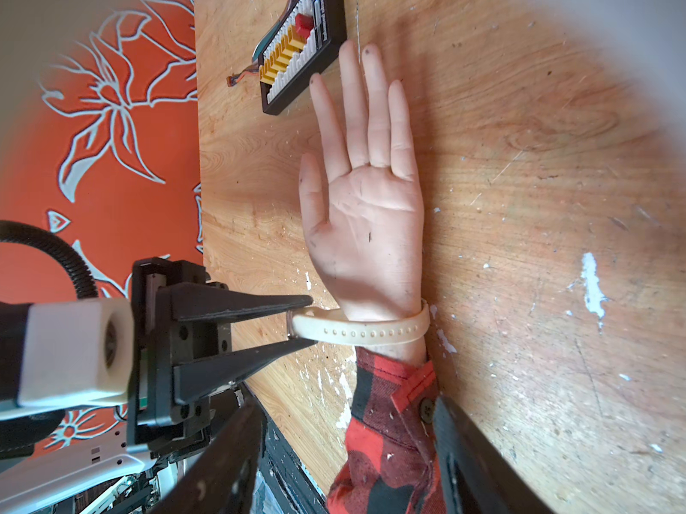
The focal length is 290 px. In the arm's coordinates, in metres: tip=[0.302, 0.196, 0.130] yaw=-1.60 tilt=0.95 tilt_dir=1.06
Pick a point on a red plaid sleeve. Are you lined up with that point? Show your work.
Red plaid sleeve: pixel (386, 479)
Spot straight below the gripper: (506, 334)
Offset right in the picture ≈ -0.051 m
Offset up in the picture ≈ -0.096 m
Picture right, in the arm's axes = (cos(yaw), sin(yaw)) = (cos(-1.60), sin(-1.60)) = (-0.029, -1.000)
Picture up, in the arm's axes = (-sin(yaw), cos(yaw)) = (1.000, -0.029)
Move = offset right × picture right + offset up × picture up = -0.051 × (-0.029, -1.000) + (-0.096) × (1.000, -0.029) = (-0.095, 0.054) m
Target = tip + move = (0.302, 0.196) + (-0.095, 0.054) = (0.207, 0.250) m
Distance to move = √((-0.095)² + 0.054²) = 0.109 m
Lined up (within 0.02 m)? 0.109 ≥ 0.02, so no
